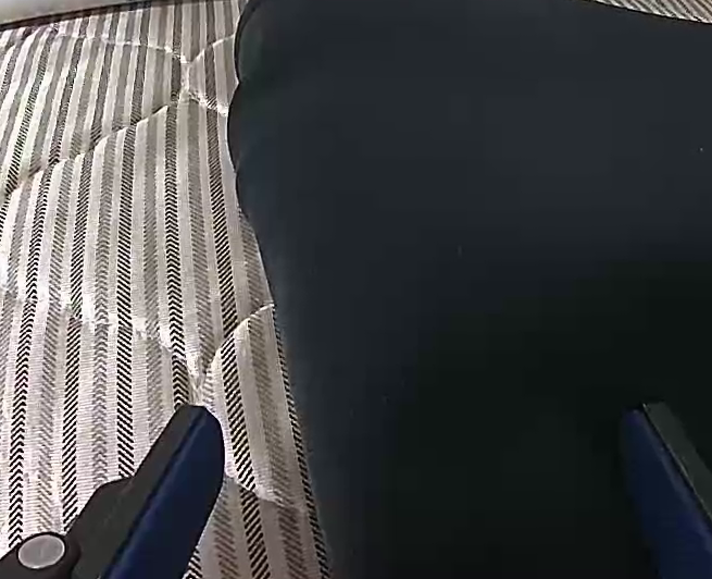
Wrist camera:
[request] the dark garment near 650,226 further than 0.3 m from cam
(Y/N)
[reply] N
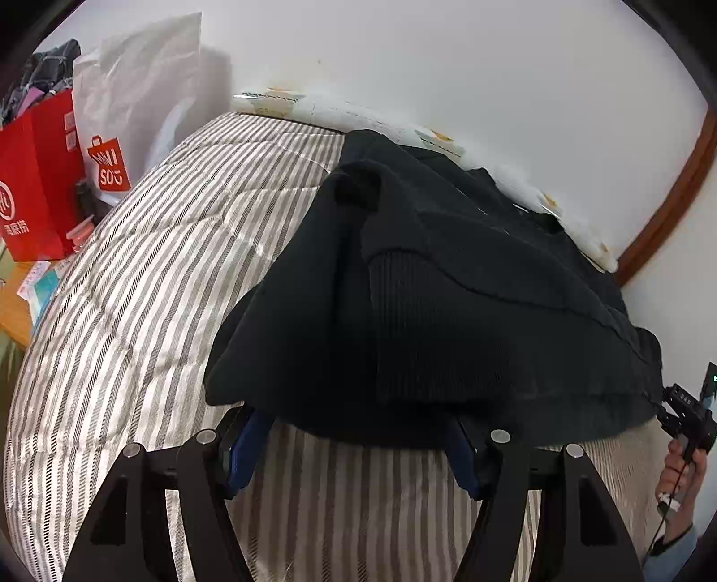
[request] the striped quilt near 148,287 further than 0.06 m from cam
(Y/N)
[reply] Y
